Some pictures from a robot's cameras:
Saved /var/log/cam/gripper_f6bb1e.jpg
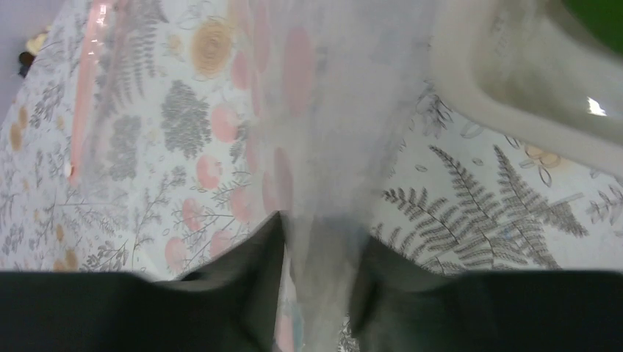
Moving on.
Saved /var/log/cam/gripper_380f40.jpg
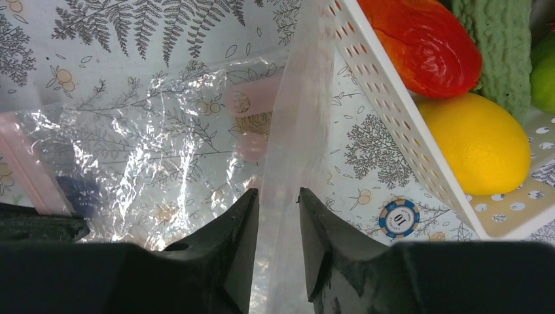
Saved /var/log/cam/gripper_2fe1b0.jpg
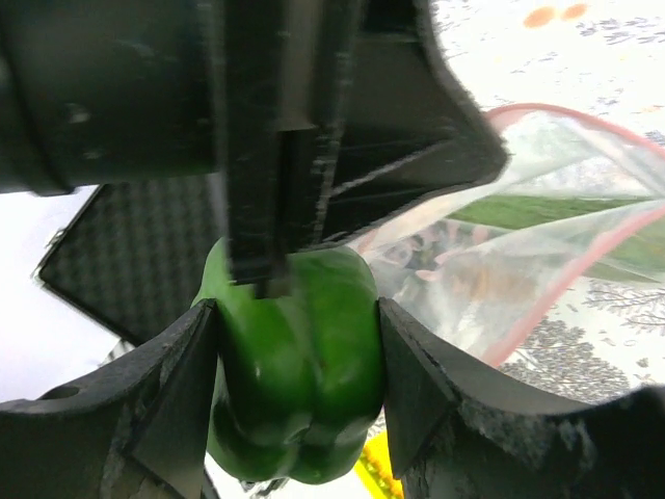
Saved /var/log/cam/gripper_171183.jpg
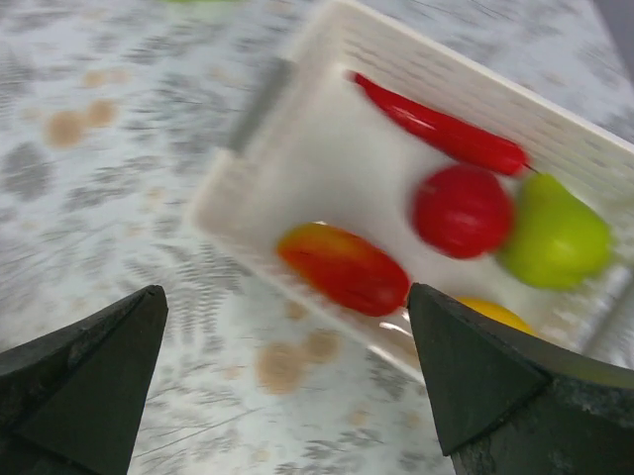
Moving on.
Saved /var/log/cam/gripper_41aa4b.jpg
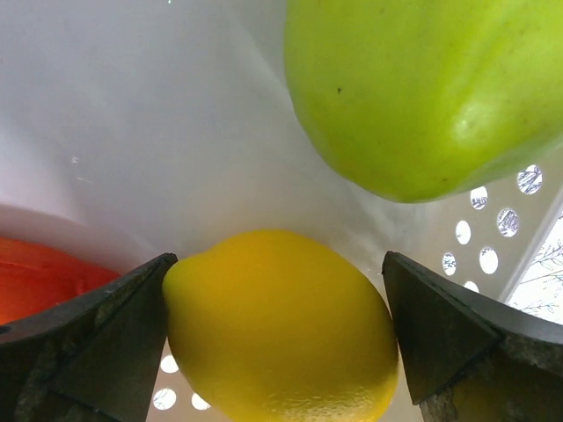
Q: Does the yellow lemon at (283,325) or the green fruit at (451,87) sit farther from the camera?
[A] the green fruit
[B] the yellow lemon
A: B
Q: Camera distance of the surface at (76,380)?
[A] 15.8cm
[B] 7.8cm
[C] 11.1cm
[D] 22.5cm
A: B
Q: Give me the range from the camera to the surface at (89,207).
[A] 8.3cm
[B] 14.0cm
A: B
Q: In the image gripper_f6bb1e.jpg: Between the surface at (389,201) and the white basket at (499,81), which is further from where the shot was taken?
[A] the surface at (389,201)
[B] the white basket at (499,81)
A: A
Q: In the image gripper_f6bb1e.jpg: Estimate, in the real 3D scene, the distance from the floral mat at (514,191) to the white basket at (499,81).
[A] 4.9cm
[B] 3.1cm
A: A
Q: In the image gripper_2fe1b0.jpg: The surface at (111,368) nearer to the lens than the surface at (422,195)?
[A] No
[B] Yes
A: B
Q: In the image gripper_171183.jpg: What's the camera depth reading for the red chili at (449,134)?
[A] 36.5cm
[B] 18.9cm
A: A
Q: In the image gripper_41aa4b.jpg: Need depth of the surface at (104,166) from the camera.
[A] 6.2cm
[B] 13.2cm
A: B
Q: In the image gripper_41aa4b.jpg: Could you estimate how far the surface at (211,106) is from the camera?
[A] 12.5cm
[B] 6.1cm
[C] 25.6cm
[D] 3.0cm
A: A
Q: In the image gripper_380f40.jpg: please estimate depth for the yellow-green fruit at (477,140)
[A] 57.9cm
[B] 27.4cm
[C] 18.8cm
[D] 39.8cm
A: C
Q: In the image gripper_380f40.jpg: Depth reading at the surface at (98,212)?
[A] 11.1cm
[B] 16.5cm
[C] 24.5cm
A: C
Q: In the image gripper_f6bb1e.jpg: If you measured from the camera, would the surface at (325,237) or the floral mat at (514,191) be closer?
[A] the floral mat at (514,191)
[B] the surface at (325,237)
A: A
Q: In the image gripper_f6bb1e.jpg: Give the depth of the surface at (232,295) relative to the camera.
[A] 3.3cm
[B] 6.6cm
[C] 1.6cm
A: B
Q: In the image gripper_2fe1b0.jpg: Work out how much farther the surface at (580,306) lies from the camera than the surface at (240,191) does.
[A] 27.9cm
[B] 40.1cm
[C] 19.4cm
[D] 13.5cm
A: A
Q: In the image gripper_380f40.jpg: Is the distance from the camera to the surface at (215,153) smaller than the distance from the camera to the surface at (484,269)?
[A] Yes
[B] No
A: B
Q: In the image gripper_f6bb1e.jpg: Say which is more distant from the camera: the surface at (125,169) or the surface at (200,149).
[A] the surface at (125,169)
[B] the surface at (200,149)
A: A
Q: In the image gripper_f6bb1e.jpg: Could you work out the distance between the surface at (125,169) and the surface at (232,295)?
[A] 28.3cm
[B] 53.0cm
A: A
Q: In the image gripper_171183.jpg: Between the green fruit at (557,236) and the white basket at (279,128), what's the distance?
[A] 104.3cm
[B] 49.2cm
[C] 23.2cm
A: C
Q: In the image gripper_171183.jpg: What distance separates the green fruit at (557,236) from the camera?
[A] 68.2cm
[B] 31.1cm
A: B
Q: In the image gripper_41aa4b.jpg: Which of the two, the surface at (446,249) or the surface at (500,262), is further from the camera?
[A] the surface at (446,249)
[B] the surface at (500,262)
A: A
